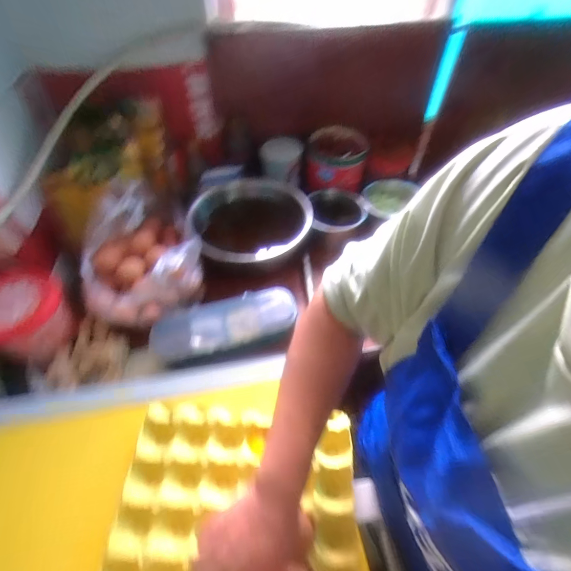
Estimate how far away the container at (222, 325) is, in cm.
60.2
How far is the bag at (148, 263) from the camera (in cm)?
62.8
